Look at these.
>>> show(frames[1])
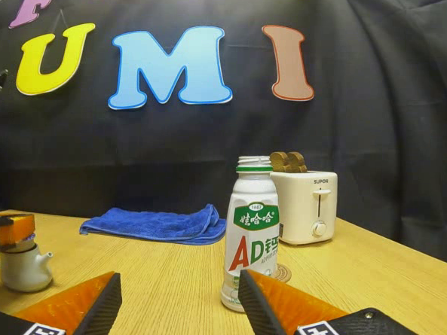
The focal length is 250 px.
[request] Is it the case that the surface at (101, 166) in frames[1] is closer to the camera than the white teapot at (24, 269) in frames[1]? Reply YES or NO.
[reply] NO
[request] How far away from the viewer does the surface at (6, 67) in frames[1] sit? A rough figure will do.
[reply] 520 millimeters
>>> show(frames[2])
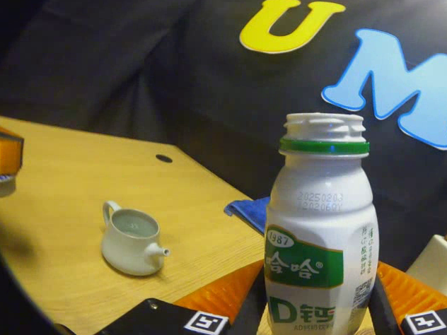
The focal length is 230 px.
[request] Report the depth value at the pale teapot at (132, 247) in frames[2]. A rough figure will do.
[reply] 225 millimeters
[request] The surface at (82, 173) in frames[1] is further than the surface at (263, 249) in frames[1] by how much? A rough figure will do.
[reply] 382 millimeters
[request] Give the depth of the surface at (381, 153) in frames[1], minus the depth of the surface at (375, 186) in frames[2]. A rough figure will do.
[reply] 249 millimeters
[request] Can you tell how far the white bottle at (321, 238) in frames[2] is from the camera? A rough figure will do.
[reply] 70 millimeters
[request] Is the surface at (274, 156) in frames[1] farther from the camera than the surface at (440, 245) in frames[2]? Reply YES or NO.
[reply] YES
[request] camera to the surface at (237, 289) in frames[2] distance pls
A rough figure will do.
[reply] 100 millimeters
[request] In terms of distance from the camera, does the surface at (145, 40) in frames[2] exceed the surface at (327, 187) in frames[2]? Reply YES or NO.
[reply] YES
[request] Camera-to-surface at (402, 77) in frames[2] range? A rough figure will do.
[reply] 365 millimeters
